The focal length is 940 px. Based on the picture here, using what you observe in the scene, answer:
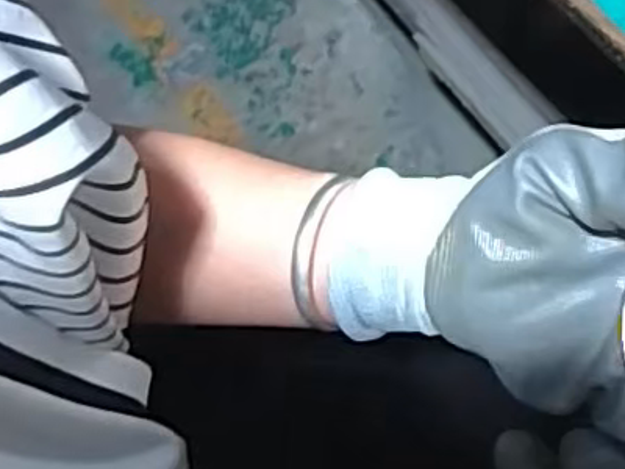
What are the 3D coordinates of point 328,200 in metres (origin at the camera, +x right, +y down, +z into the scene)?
(0.007, -0.013, 0.354)

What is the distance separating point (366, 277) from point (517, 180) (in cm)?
7.8

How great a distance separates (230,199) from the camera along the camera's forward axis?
1.196 ft

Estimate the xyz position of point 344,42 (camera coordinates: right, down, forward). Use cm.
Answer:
(4.9, -29.4, 145.0)

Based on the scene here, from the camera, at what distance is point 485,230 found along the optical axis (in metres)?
0.297

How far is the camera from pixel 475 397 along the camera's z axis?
0.477 meters

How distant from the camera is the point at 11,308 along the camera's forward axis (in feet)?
0.992

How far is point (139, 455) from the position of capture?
0.335 metres

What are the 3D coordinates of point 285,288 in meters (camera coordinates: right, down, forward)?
(-0.009, 0.019, 0.357)

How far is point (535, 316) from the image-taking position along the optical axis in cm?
30.5

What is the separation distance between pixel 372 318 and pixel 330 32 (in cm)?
118.8

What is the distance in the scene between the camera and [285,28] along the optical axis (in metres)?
1.520

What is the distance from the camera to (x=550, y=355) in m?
0.305

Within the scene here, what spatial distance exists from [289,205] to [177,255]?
4.6 centimetres

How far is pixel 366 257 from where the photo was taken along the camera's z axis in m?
0.342
